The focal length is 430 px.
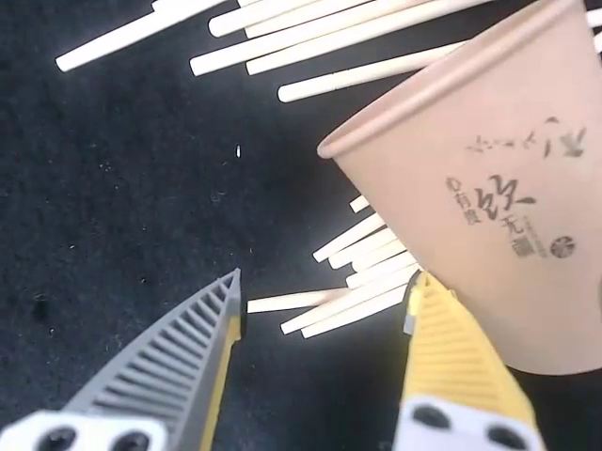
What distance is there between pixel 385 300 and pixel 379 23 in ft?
0.332

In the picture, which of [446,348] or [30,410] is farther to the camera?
[30,410]

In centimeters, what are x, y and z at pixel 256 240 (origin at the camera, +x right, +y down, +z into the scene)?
(-1.3, 0.8, 16.6)

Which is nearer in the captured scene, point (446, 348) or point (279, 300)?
point (446, 348)

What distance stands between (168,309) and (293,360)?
54mm

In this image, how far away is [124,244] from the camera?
0.167m

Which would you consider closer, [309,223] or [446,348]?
[446,348]

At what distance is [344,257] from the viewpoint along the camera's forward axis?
0.165m

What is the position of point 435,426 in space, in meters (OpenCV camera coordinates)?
(0.026, 0.037, 0.076)

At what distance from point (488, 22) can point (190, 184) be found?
12.2 cm

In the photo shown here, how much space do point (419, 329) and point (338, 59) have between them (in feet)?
0.325

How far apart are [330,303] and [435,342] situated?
0.071 metres

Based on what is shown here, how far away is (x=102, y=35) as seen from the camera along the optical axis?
0.155 meters

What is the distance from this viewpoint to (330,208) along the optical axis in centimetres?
16.3

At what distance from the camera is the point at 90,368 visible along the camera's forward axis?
17.6 cm

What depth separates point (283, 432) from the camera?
7.08 inches

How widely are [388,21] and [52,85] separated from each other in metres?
0.123

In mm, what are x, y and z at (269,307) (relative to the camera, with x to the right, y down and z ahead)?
(-8, 35, 170)

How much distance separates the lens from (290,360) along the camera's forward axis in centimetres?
17.4

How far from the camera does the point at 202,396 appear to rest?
0.088 meters

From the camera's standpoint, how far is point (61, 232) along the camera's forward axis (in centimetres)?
16.7
